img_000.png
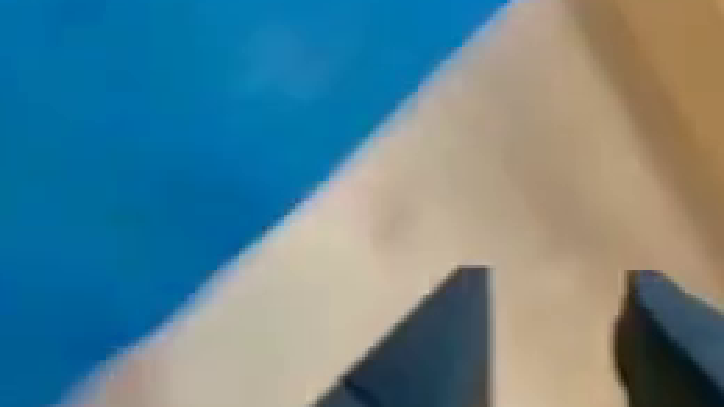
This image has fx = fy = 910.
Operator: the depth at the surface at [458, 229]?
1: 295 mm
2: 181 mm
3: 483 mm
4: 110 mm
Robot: 1
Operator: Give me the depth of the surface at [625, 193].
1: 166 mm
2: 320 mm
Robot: 2
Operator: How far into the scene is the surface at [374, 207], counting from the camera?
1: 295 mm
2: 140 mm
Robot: 1
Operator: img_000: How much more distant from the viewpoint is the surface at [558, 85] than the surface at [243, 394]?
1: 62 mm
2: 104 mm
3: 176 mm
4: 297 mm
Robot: 2
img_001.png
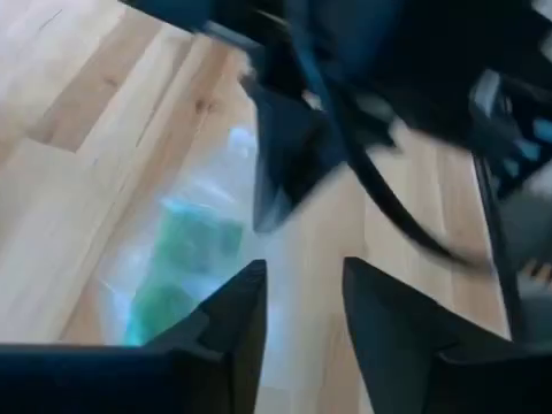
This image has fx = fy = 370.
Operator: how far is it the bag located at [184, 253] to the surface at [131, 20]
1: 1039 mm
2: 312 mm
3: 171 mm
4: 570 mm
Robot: 2
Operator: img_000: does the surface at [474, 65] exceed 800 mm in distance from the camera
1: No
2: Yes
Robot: 1
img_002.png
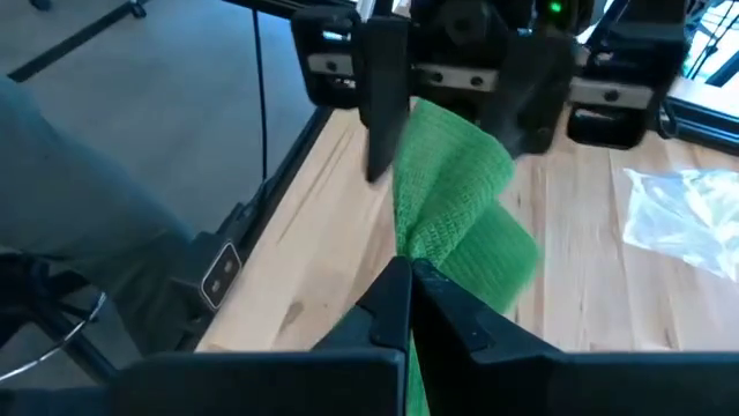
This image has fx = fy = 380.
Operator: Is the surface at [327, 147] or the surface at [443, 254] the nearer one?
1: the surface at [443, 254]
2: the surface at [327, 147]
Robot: 1
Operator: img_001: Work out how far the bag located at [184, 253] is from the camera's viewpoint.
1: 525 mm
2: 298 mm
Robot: 2
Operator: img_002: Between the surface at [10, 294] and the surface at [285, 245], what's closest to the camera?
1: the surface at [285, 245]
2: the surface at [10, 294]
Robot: 1
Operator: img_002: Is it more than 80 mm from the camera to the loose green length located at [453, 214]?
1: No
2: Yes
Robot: 2
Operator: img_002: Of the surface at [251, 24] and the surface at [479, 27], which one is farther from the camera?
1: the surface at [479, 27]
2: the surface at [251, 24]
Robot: 2
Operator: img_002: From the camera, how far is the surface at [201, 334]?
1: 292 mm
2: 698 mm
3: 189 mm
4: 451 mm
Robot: 1
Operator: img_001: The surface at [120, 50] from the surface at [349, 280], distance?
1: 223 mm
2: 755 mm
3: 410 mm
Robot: 3
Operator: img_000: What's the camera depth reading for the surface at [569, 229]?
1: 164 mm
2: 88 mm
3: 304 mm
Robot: 3
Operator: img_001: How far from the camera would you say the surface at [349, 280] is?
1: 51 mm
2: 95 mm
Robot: 2
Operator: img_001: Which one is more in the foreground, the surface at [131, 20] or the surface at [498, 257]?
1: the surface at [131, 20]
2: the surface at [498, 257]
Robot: 2
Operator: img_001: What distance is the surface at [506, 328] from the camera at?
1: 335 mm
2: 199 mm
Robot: 1
